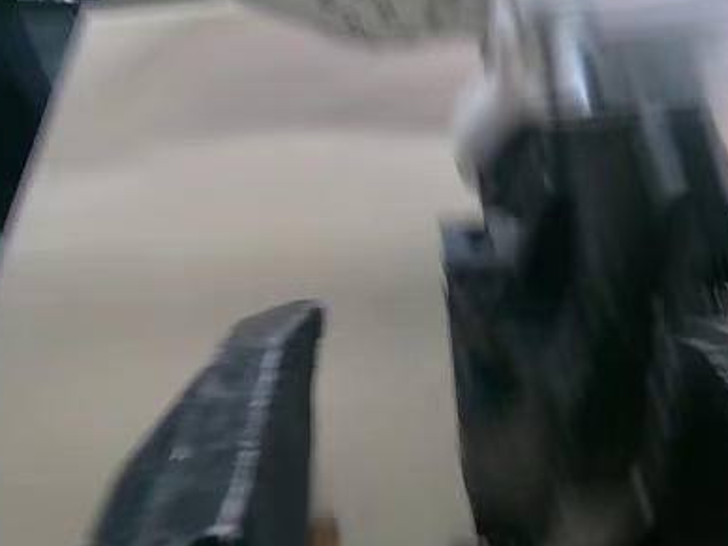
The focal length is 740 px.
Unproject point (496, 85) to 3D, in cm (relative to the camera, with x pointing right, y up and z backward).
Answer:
(2.5, 3.4, -13.4)

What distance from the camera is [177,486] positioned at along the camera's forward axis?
0.063 meters

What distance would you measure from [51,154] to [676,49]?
20.8 cm

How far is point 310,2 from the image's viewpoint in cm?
19.5

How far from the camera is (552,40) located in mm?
91

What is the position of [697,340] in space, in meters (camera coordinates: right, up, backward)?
(0.037, -0.008, -0.079)

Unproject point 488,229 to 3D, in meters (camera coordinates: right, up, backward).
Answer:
(0.024, 0.008, -0.138)

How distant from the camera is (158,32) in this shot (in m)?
0.273

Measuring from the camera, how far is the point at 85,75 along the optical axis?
10.42 inches

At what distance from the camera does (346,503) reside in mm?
163

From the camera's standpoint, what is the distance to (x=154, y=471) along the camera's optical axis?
0.218ft

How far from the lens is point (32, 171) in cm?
24.0

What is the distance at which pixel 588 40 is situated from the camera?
3.50 inches

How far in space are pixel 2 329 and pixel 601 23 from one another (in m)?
0.178

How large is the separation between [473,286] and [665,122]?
0.048 metres
